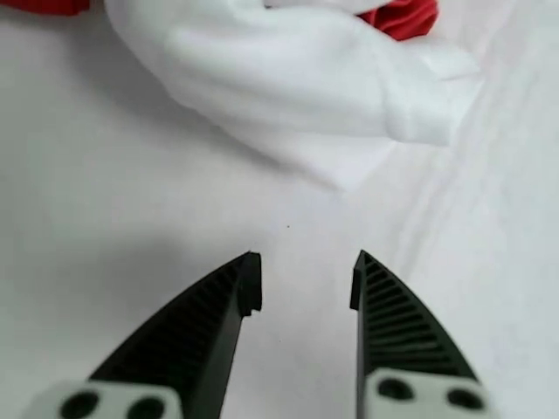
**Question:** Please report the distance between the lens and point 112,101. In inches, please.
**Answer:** That's 5.8 in.

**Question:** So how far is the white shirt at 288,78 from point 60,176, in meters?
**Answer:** The distance is about 0.111 m.

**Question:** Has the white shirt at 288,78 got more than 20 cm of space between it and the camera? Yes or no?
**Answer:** No

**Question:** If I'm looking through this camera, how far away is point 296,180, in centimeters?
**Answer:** Approximately 15.5 cm.

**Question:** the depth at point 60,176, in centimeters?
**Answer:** Roughly 15.8 cm from the viewpoint.

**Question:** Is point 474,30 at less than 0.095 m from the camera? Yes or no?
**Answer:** No

